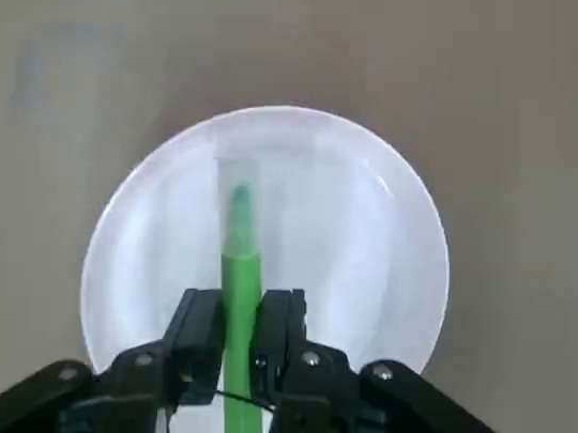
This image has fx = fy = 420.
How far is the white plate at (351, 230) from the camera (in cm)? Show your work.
Physical size: about 17.6 cm
Edge pixels: (92, 238), (444, 239)
Size in pixels = sqrt((444 - 92)^2 + (239 - 238)^2) = 352 px
Distance = focal length * physical size / size in pixels = 420 * 17.6 / 352 = 21.0 cm
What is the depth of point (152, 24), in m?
0.200
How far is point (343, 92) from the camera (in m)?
0.219
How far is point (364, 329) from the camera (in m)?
0.221
